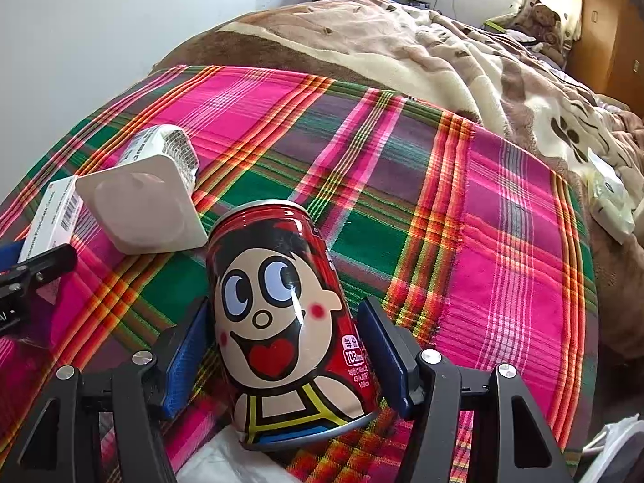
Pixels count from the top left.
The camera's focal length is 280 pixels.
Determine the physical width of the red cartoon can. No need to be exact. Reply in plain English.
5 cm wide.

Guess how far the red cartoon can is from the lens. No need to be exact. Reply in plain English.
About 7 cm.

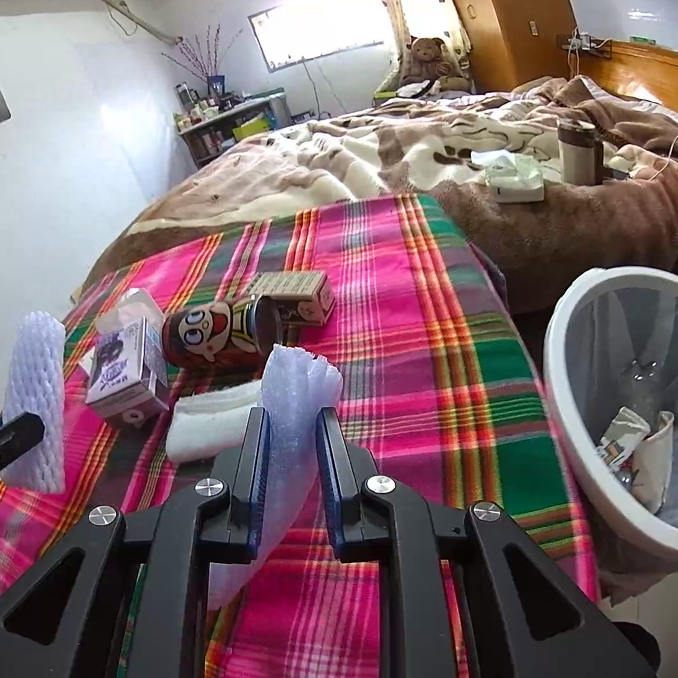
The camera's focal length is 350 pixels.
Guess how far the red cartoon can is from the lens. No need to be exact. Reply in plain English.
About 24 cm.

